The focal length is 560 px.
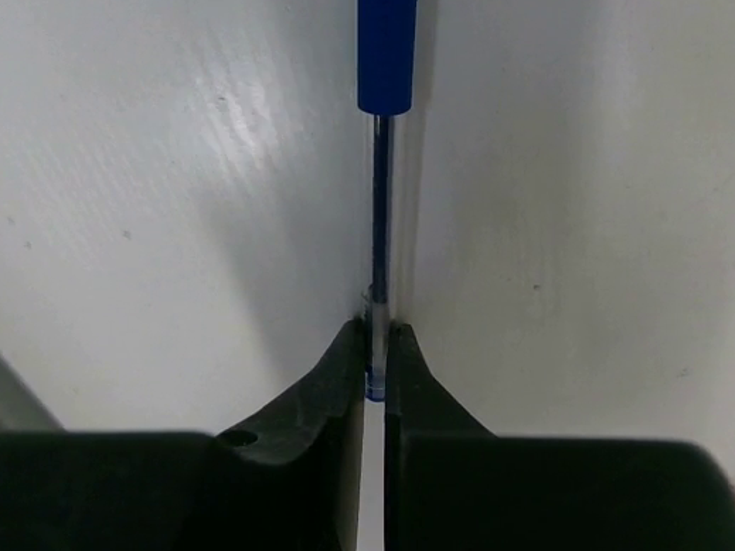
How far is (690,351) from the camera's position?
0.143 metres

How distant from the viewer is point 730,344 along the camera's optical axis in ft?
0.460

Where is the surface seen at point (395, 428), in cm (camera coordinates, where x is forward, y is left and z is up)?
(8.1, -0.4, -2.2)

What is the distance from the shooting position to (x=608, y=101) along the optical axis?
0.106m

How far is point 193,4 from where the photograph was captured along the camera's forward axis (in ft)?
0.341

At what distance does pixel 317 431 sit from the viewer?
79mm

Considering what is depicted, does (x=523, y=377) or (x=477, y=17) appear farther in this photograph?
(x=523, y=377)

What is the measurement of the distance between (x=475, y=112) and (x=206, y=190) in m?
0.063

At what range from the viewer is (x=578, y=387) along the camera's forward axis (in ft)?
0.510

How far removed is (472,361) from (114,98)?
0.108 meters

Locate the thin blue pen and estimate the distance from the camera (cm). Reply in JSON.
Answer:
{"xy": [387, 27], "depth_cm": 9.5}

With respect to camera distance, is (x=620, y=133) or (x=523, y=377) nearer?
(x=620, y=133)

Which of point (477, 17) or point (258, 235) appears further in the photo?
point (258, 235)

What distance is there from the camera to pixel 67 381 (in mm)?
177

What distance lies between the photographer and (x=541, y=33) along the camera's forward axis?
0.327 ft

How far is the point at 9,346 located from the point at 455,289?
0.132 meters

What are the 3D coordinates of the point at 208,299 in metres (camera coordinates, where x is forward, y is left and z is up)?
(0.149, 0.042, -0.006)

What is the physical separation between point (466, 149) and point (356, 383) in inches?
2.09
